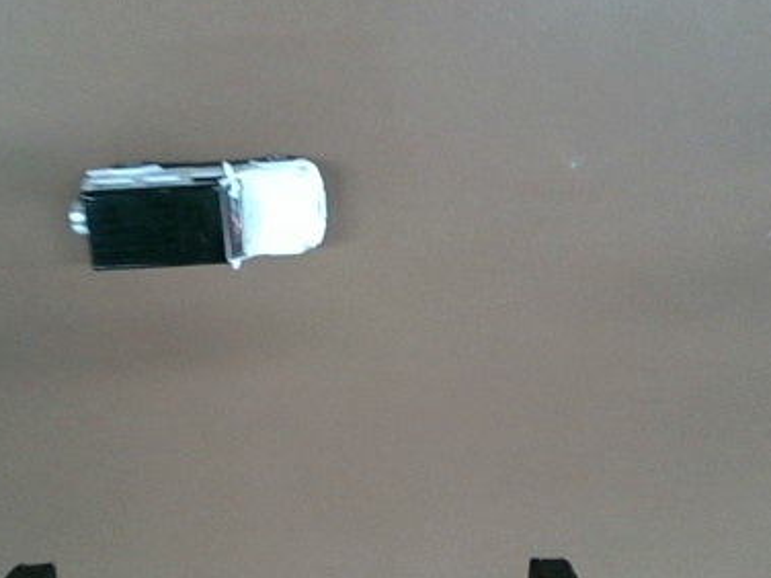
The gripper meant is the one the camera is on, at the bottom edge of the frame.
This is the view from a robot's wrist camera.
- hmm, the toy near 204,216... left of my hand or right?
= left
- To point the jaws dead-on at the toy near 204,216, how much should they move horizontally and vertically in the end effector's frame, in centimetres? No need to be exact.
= left by 6, up by 7
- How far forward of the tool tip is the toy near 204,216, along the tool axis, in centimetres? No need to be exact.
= 25
